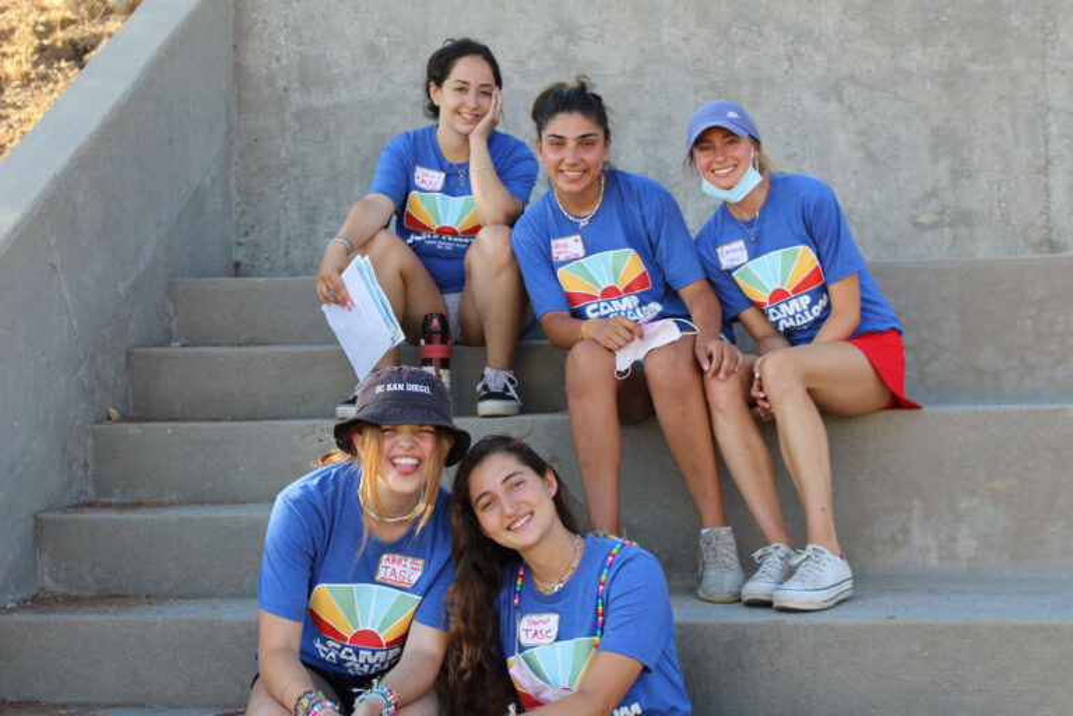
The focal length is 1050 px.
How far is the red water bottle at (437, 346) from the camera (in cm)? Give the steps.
Opposite edges: (446, 317), (446, 388)
True size ~ 22.5 cm
Apparent size = 388 - 317 = 71 px
Distance from the camera = focal length * true size / apparent size = 1050 * 22.5 / 71 = 332.7 cm
